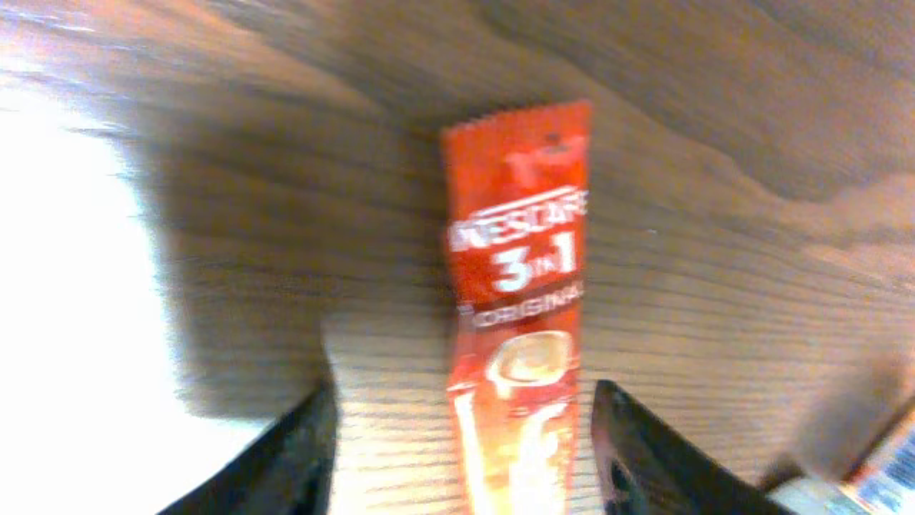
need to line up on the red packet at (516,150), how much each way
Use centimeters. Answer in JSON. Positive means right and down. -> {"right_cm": 1.1, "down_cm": -5.5}
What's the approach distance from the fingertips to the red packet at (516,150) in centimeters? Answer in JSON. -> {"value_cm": 0.6}
